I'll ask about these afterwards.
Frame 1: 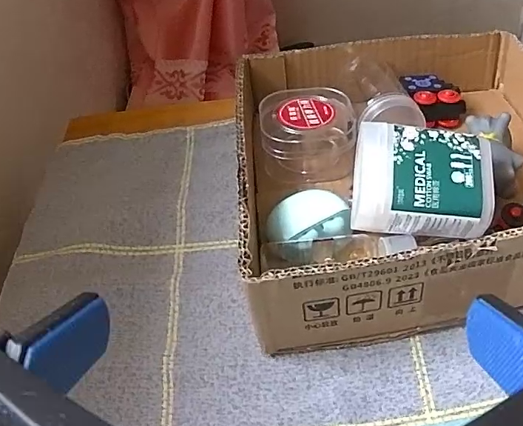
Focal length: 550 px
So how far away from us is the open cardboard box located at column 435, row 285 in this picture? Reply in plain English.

From the viewpoint of this photo, the open cardboard box located at column 435, row 285 is 0.297 metres away.

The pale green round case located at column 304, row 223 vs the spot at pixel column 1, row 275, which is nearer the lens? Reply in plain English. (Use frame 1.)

For the pale green round case located at column 304, row 223 versus the spot at pixel column 1, row 275, closer to the camera is the pale green round case located at column 304, row 223.

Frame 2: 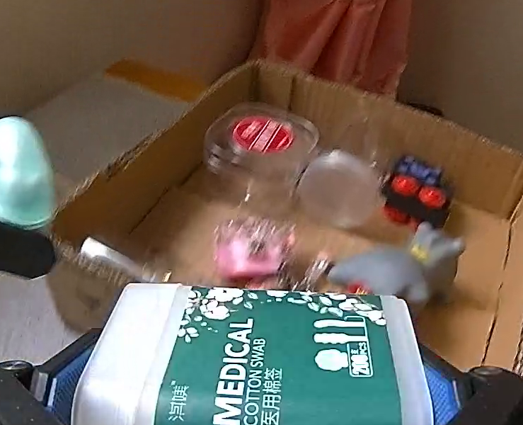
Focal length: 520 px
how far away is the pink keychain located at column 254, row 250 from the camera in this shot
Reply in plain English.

Relative to the camera, the pink keychain located at column 254, row 250 sits at a depth of 0.313 metres.

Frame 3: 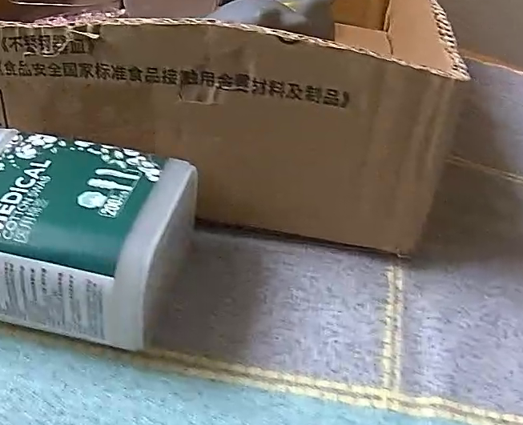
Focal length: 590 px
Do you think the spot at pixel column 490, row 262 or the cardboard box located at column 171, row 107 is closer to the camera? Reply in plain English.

Of the cardboard box located at column 171, row 107 and the spot at pixel column 490, row 262, the one nearer the lens is the cardboard box located at column 171, row 107.

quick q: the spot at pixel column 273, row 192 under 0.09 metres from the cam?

no

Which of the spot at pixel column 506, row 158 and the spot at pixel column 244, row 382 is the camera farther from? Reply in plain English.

Between the spot at pixel column 506, row 158 and the spot at pixel column 244, row 382, the more distant from the lens is the spot at pixel column 506, row 158.

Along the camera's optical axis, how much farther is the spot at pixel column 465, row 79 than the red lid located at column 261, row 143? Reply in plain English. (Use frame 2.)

The camera's distance to the spot at pixel column 465, row 79 is greater than its distance to the red lid located at column 261, row 143 by 0.649 metres.

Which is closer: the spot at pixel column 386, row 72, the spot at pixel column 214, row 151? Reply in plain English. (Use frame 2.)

In the comparison between the spot at pixel column 386, row 72 and the spot at pixel column 214, row 151, the closer to the camera is the spot at pixel column 214, row 151.

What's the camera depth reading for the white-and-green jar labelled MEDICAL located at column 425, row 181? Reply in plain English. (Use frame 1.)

The image puts the white-and-green jar labelled MEDICAL located at column 425, row 181 at a depth of 0.309 metres.

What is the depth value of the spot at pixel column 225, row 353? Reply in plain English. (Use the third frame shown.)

Seen from the camera, the spot at pixel column 225, row 353 lies at a depth of 0.179 metres.

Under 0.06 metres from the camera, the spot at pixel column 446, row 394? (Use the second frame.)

no

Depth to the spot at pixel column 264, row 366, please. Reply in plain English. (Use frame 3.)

The spot at pixel column 264, row 366 has a depth from the camera of 0.176 metres.

